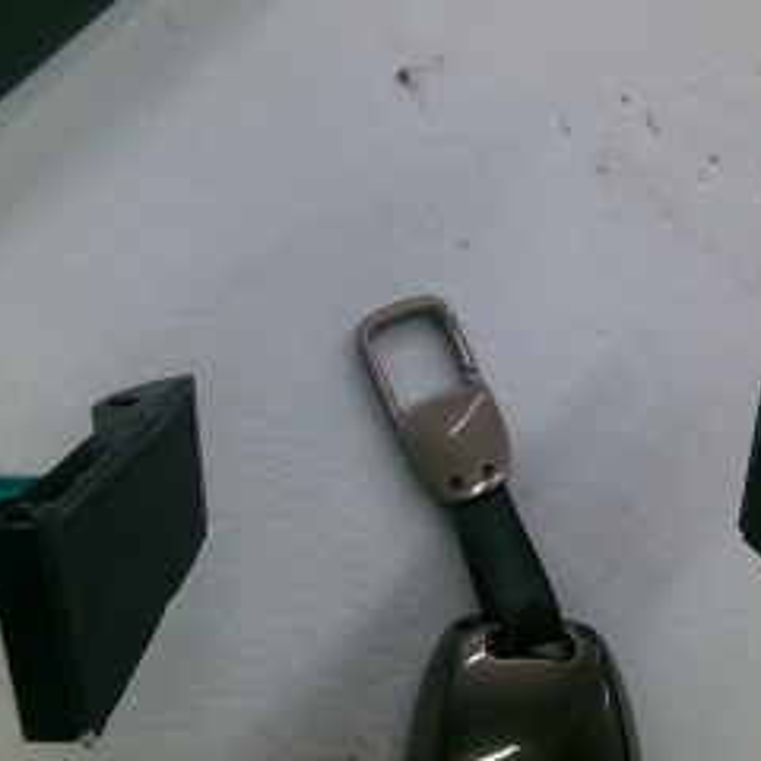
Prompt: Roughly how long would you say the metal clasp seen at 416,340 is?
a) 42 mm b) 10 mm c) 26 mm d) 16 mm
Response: a)

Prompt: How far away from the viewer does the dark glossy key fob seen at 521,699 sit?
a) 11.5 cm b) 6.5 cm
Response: a)

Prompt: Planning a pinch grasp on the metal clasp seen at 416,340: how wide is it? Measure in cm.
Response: 2.0 cm

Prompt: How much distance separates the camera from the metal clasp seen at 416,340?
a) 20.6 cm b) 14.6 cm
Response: b)

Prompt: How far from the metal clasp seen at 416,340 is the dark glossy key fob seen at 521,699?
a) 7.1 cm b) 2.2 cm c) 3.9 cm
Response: a)

